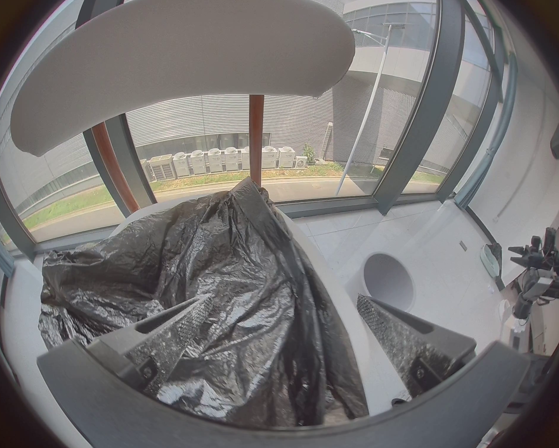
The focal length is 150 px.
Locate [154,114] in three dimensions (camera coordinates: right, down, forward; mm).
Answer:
(-424, -370, 360)

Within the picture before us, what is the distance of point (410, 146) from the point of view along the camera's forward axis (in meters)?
0.642

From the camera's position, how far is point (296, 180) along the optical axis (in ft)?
2.431

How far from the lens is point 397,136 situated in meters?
0.688

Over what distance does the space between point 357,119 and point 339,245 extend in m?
0.628

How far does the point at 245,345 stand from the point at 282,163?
0.659 meters

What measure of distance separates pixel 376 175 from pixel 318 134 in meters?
0.535

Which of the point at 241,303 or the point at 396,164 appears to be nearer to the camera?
the point at 241,303

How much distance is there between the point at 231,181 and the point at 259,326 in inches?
24.11

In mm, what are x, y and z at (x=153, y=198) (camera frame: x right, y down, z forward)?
(-573, -115, 573)

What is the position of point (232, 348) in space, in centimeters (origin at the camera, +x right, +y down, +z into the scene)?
(-4.6, 12.1, 12.1)

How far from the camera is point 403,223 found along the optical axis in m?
0.986

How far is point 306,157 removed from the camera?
0.668m

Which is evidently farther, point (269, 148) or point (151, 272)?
point (269, 148)

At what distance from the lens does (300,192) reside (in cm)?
80.2

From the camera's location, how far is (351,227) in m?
0.874

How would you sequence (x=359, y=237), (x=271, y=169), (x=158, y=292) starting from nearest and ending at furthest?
(x=158, y=292), (x=271, y=169), (x=359, y=237)

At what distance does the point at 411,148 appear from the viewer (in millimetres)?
644

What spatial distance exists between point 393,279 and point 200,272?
632 millimetres

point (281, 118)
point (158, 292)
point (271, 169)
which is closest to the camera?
point (158, 292)

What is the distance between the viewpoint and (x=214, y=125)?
0.463 m

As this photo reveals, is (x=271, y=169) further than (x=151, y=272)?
Yes

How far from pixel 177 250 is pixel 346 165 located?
83.4cm
